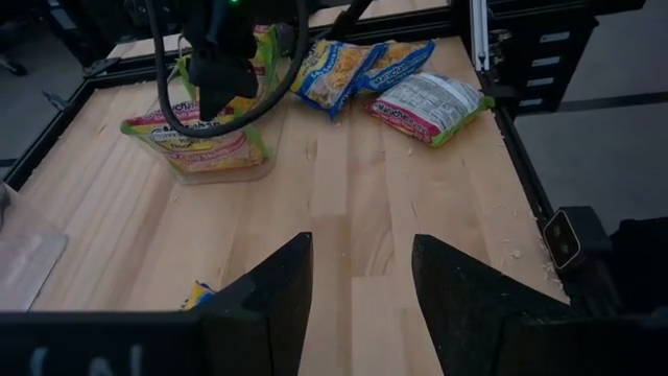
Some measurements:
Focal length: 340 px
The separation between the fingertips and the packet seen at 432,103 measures 37 centimetres.
